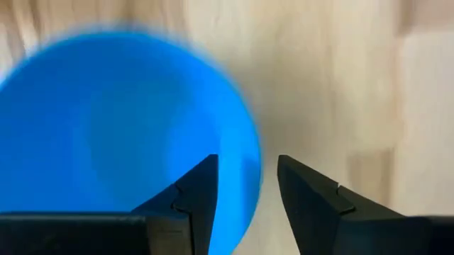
> To aim at the blue bowl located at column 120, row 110, where should the TCP go, across and up or down? A rough figure will do.
Left 75 mm, then up 20 mm.
> From the fingertips, how far forward (along the gripper axis) is the blue bowl? A rough figure will do.
36 mm.
